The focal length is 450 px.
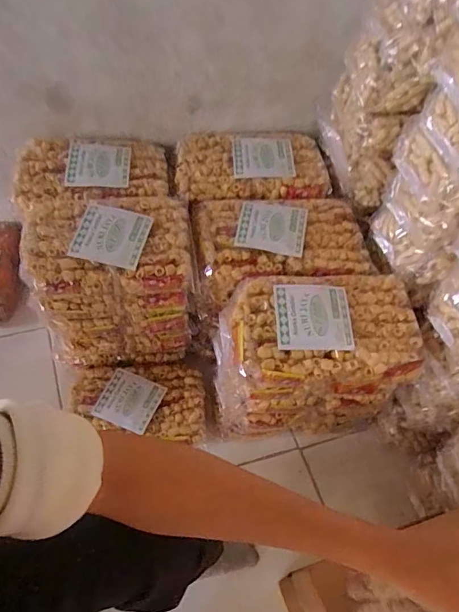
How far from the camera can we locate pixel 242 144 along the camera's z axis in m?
0.84

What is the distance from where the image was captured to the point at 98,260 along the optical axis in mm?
660

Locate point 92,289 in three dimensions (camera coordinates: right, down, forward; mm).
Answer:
(-201, -17, 664)

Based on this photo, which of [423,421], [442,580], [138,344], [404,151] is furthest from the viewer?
[138,344]

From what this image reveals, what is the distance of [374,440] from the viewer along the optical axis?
2.673ft

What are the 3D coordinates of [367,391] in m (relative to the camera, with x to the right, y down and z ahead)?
(0.205, 0.135, 0.670)

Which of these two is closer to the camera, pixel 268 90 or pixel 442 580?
pixel 442 580

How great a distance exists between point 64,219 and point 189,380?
0.34 meters

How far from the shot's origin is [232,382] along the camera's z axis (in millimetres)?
635

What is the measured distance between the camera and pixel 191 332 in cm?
78.6

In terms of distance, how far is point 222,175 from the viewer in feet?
2.63

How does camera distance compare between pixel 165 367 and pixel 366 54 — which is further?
pixel 165 367

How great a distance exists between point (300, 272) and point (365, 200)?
194mm

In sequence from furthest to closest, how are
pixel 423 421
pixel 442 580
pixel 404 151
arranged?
1. pixel 423 421
2. pixel 404 151
3. pixel 442 580

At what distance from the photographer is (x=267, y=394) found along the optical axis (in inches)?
25.08

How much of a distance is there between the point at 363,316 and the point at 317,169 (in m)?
0.29

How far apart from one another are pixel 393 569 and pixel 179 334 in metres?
0.55

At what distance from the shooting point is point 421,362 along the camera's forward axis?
0.61 meters

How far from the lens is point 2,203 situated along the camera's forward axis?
913mm

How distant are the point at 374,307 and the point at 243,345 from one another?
0.652ft

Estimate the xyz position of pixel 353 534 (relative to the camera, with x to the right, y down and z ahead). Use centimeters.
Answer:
(8.8, 16.5, 30.3)

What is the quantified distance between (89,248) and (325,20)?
50.6 cm

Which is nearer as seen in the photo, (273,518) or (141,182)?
(273,518)
